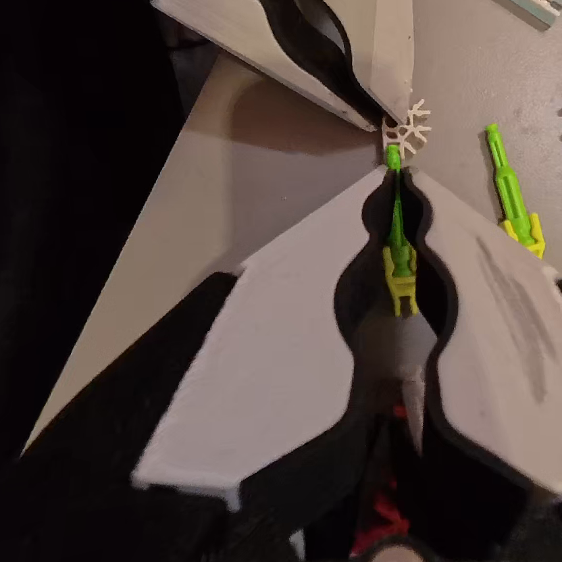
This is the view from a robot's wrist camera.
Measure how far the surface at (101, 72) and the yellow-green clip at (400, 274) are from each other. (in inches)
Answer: 4.3
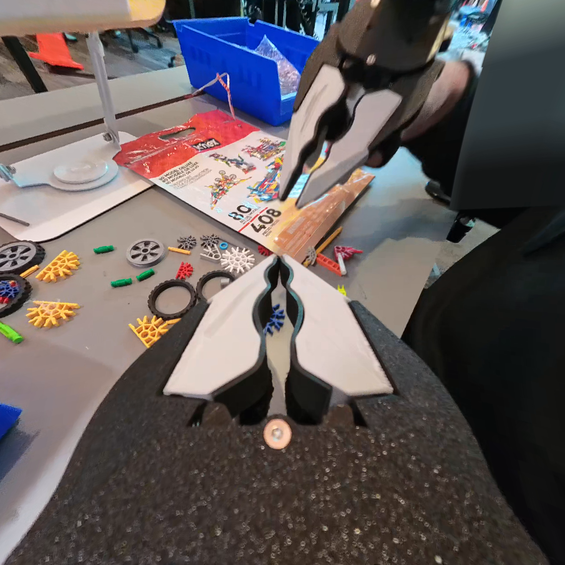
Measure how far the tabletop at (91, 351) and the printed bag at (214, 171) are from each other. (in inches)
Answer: 11.1
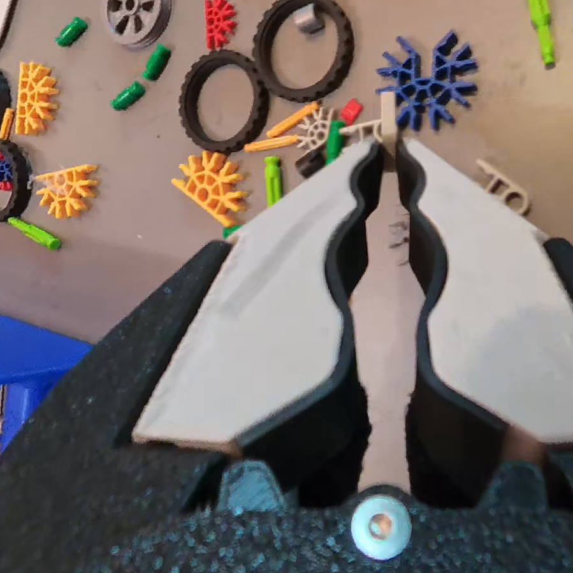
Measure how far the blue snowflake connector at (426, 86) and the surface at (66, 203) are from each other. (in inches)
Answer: 7.5
